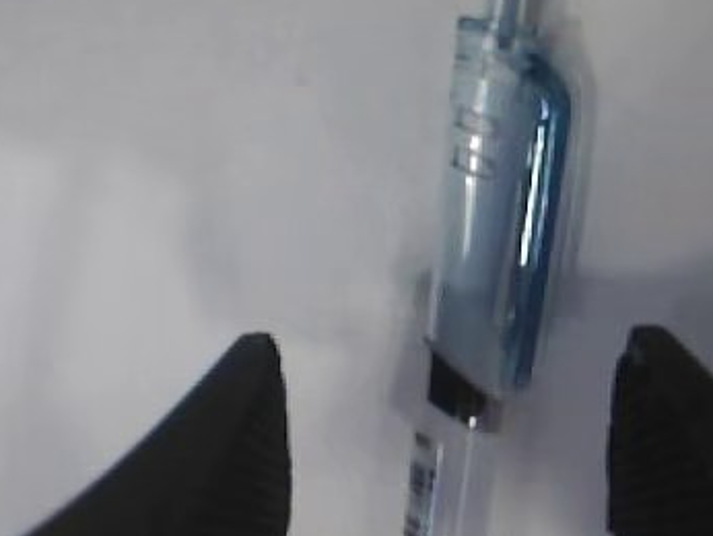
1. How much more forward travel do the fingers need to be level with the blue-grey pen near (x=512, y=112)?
The blue-grey pen near (x=512, y=112): 1.8 centimetres.
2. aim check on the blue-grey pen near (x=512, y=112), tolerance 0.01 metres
no
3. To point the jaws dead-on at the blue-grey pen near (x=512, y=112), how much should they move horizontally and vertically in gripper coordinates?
Move 0.9 centimetres right and 2.4 centimetres up.
